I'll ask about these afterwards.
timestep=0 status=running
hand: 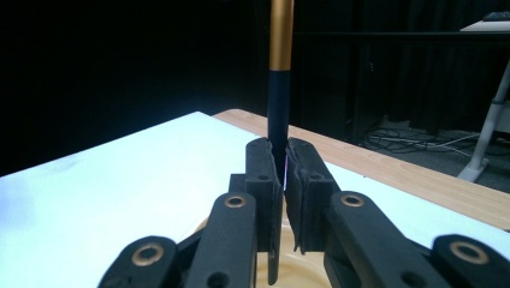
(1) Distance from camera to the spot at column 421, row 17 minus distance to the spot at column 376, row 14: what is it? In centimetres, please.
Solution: Approximately 22 cm.
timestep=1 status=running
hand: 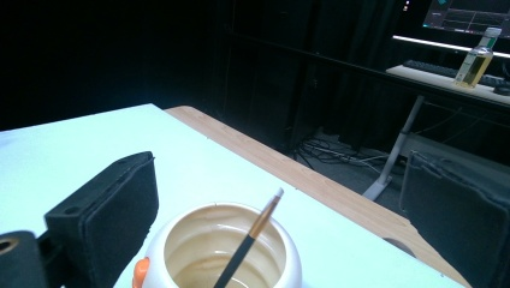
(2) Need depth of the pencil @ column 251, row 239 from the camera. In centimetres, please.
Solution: Close to 19 cm.
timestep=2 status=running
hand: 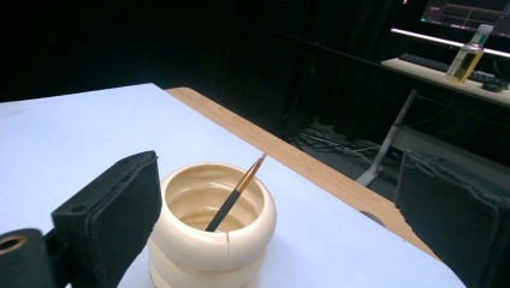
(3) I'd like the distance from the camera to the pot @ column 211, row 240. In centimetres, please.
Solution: The depth is 17 cm.
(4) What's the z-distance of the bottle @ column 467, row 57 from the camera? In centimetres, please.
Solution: Roughly 98 cm.
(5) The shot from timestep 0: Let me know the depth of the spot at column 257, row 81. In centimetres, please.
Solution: The depth is 139 cm.
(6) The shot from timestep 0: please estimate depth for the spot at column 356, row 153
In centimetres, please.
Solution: Roughly 41 cm.
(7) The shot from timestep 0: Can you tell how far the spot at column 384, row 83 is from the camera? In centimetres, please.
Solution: About 174 cm.
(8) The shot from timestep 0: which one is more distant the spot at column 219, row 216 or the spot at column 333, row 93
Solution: That would be the spot at column 333, row 93.
